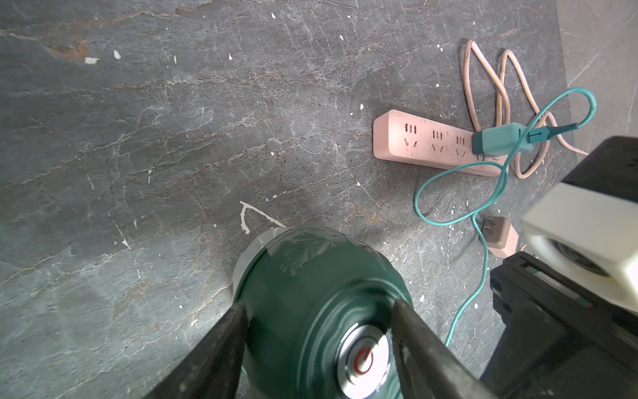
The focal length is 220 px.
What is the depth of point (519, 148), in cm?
24.8
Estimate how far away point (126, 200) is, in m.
0.147
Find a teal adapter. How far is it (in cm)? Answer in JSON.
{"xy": [500, 138], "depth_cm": 25.0}
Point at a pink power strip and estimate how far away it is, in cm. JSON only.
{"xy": [424, 142], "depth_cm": 23.9}
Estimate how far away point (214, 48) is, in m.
0.176
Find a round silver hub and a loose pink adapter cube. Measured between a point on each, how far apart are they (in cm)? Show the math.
Round silver hub: at (363, 359), depth ≈ 8.6 cm
Loose pink adapter cube: at (500, 237), depth ≈ 30.7 cm
Difference in the image plane ≈ 23.4 cm
Depth difference = 30.7 - 8.6 = 22.1 cm
Total distance = √(difference in the image plane² + depth difference²) = √(23.4² + 22.1²) = 32.2 cm
